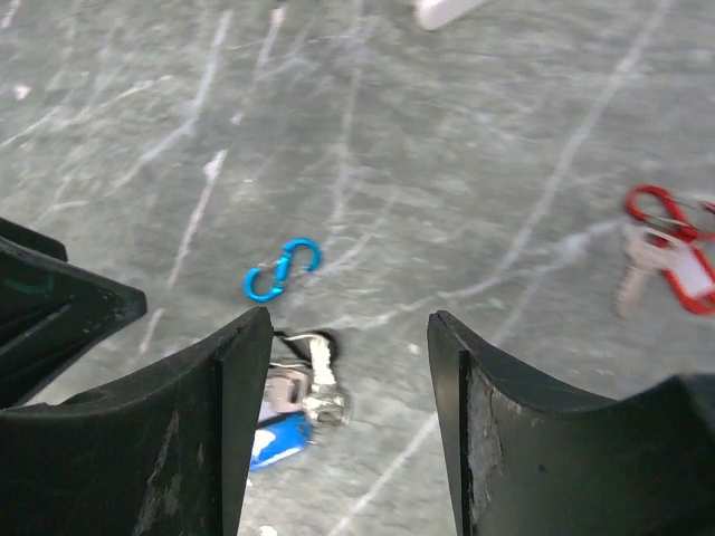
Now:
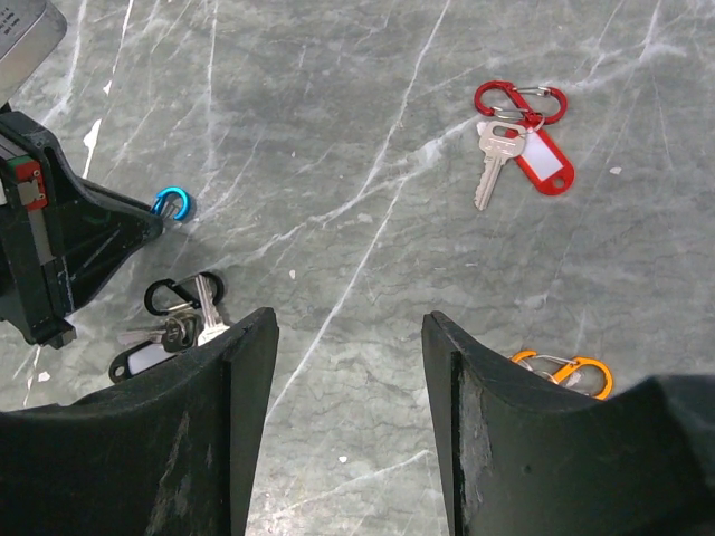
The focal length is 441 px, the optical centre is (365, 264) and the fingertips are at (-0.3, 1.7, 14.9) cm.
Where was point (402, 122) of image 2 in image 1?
[547, 210]
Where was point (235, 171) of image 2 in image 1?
[362, 229]
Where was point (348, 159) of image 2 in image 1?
[485, 238]
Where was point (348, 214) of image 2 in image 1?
[479, 297]
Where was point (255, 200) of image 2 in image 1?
[381, 264]
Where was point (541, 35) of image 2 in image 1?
[701, 145]
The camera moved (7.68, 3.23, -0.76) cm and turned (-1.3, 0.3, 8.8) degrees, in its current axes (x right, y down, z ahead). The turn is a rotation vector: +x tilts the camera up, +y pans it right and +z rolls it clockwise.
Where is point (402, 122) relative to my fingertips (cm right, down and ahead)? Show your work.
Same point in image 1: (547, 210)
Lens distortion: small
Without the rotation = (547, 210) rotated by (1.3, -0.3, -8.8) degrees = (534, 173)
Parallax in x = 534 - 402 = 132 px
Pixels from centre = 534 - 365 = 169 px
Depth = (focal length * move right - pixels from centre * move ahead) / parallax = (441 * 7.68 - 169 * (-0.76)) / 132 = (3386.88 - (-128.44)) / 132 = 3515.32 / 132 = 26.6 cm
Right of the camera = (x - centre x) * depth / focal length = (402 - 365) * 26.6 / 441 = 2.2 cm
Down from the camera = (y - centre y) * depth / focal length = (122 - 264) * 26.6 / 441 = -8.6 cm
Offset = (right, down, depth) - fingertips = (2.2, -8.6, 26.6) - (-0.3, 1.7, 14.9) = (2.5, -10.3, 11.7) cm
If I closed now, would that point be between the fingertips? no
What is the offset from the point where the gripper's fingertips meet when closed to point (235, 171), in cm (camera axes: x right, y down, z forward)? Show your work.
Same point in image 1: (362, 229)
Lens distortion: small
Without the rotation = (362, 229) rotated by (1.3, -0.3, -8.8) degrees = (354, 220)
Parallax in x = 354 - 235 = 119 px
Pixels from centre = 354 - 365 = -11 px
Depth = (focal length * move right - pixels from centre * move ahead) / parallax = (441 * 7.68 - (-11) * (-0.76)) / 119 = (3386.88 - 8.36) / 119 = 3378.52 / 119 = 28.4 cm
Right of the camera ~ -8.5 cm
Down from the camera ~ -6.1 cm
Offset = (right, down, depth) - fingertips = (-8.5, -6.1, 28.4) - (-0.3, 1.7, 14.9) = (-8.2, -7.8, 13.5) cm
If I closed now, would that point be between the fingertips? no
